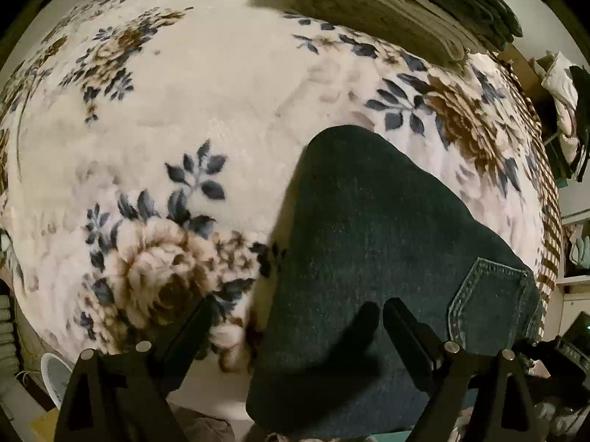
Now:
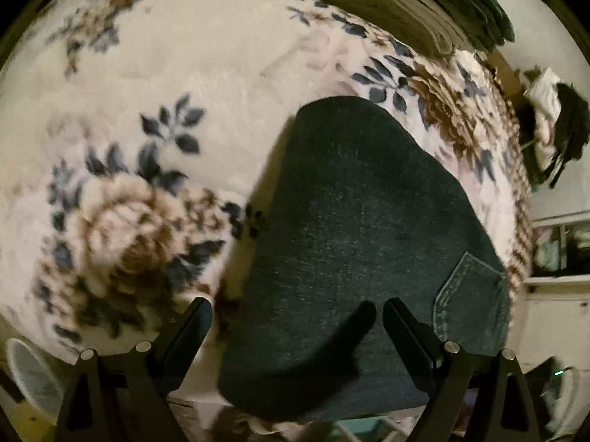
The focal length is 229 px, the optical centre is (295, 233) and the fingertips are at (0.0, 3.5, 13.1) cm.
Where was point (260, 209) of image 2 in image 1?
[285, 247]
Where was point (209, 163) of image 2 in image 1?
[234, 207]
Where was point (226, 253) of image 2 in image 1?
[255, 290]
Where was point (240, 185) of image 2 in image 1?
[264, 225]
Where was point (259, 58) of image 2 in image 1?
[272, 97]
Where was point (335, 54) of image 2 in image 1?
[347, 81]
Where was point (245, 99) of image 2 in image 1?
[263, 142]
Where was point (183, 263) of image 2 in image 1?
[217, 299]
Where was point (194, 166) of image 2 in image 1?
[221, 211]
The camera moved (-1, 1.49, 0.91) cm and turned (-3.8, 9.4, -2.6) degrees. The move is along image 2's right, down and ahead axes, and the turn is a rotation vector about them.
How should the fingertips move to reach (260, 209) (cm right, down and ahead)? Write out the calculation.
Same point in image 1: (285, 247)
Lens distortion: small
With the camera's turn undone = (285, 247) rotated by (3.8, -9.4, 2.6) degrees = (246, 231)
Disparity in y = 231 - 209 = 22 px
Pixels from centre = 231 - 233 = -2 px
Depth = (focal length × move down - pixels from centre × move ahead) / disparity = (229 × 1.49 - (-2) × 0.91) / 22 = (341.21 - (-1.82)) / 22 = 343.03 / 22 = 15.6 cm
Right of the camera = (x - centre x) × depth / focal length = (260 - 295) × 15.6 / 229 = -2.4 cm
Down from the camera = (y - centre y) × depth / focal length = (209 - 233) × 15.6 / 229 = -1.6 cm
Offset = (right, down, depth) - fingertips = (-2.4, -1.6, 15.6) - (0.0, 3.5, 13.1) = (-2.4, -5.1, 2.5) cm
If I closed now, would that point be between the fingertips? no
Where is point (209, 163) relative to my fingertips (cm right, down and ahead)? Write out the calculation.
Same point in image 1: (234, 207)
Lens distortion: too large to triangulate
Depth ≈ 13.3 cm
Right of the camera ≈ -5.5 cm
Down from the camera ≈ -4.4 cm
Offset = (right, down, depth) - fingertips = (-5.5, -4.4, 13.3) - (0.0, 3.5, 13.1) = (-5.5, -7.9, 0.2) cm
If I closed now, would that point be between the fingertips? no
